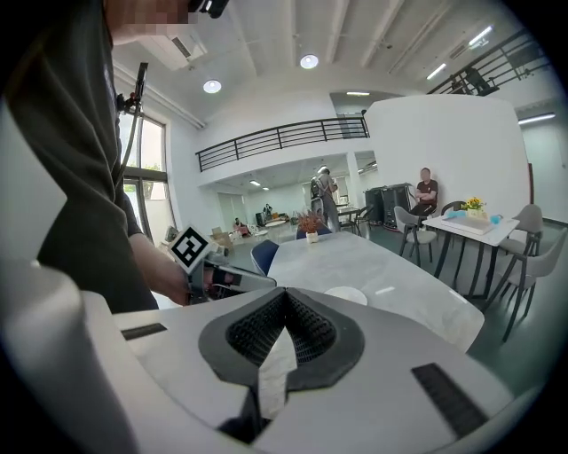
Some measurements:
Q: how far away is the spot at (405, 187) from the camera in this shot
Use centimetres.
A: Approximately 233 cm.
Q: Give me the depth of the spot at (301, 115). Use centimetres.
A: It's 375 cm away.
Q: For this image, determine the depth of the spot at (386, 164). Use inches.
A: Roughly 127 in from the viewpoint.
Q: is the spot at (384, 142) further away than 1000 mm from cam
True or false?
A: true
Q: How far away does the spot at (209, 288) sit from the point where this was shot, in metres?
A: Maybe 0.19 m.
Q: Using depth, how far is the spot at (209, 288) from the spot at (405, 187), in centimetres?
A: They're about 360 cm apart.
